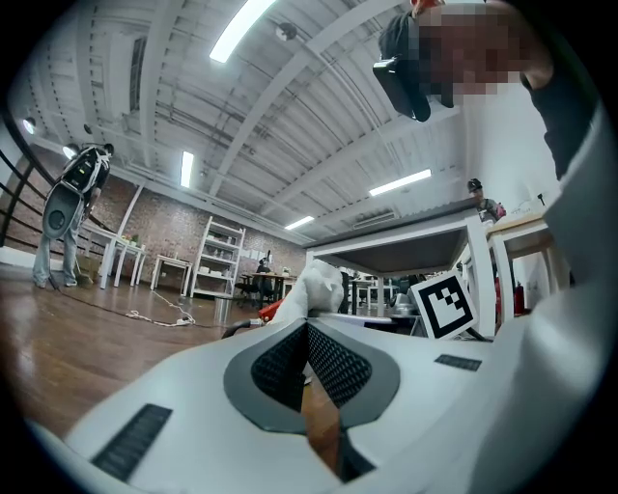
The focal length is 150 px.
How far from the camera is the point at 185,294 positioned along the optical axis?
2.751 meters

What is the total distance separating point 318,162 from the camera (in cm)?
287.8

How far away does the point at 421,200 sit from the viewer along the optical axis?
3.605 metres

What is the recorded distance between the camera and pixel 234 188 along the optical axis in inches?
149.20

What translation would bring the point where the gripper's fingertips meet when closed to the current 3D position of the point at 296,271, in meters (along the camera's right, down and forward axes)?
(-0.484, 1.044, 5.863)

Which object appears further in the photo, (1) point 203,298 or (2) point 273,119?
(1) point 203,298

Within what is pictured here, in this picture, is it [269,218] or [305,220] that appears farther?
[269,218]

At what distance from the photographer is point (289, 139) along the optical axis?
236.6 cm

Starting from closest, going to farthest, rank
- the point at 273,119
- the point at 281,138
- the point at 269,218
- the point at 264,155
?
the point at 273,119 < the point at 281,138 < the point at 264,155 < the point at 269,218

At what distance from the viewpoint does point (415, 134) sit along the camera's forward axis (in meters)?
1.888

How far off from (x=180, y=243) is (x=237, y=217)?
1913 millimetres

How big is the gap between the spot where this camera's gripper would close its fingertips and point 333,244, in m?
0.610

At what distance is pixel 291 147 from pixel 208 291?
3898mm

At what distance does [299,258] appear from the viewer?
6265mm

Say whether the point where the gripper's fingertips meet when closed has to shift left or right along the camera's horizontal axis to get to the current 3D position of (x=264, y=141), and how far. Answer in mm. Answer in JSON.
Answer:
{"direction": "left", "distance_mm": 863}

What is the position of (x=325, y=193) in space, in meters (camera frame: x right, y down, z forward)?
(0.492, -1.461, 3.917)

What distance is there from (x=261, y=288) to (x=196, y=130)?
11.753ft

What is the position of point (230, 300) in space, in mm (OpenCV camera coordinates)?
(-1050, 746, 1750)

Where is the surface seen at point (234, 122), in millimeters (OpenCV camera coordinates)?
(-1314, -2195, 1942)

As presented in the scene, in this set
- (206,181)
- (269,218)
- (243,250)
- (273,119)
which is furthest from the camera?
(269,218)

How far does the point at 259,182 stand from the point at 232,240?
1.954 metres

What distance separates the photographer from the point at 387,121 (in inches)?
70.97

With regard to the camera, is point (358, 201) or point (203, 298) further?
point (358, 201)

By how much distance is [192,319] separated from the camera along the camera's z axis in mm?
1307

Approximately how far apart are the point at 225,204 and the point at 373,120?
4182 mm

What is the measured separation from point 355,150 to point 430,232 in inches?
97.95

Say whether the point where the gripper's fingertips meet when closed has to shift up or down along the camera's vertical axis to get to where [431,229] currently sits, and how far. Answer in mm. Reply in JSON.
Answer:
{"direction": "up", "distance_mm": 109}
